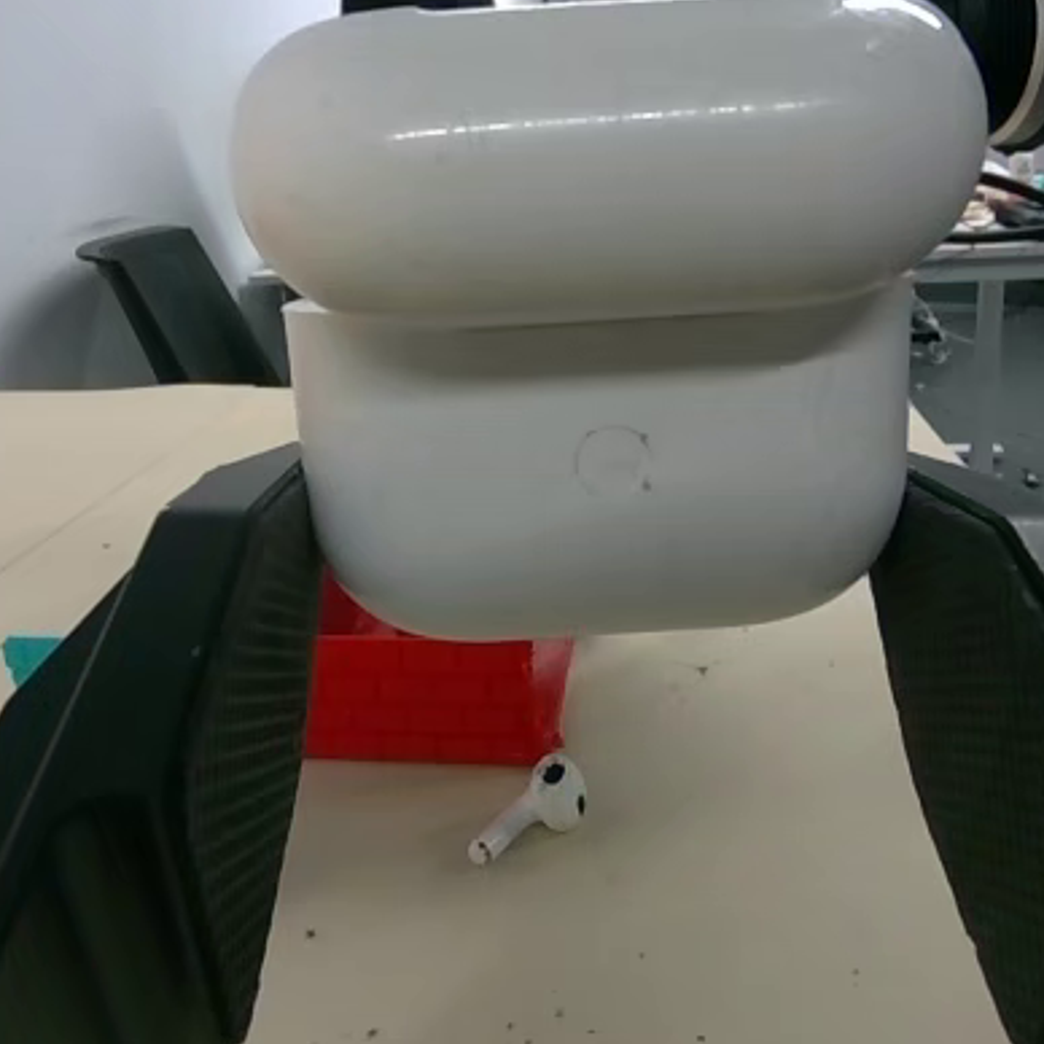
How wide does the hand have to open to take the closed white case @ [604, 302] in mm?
50 millimeters.
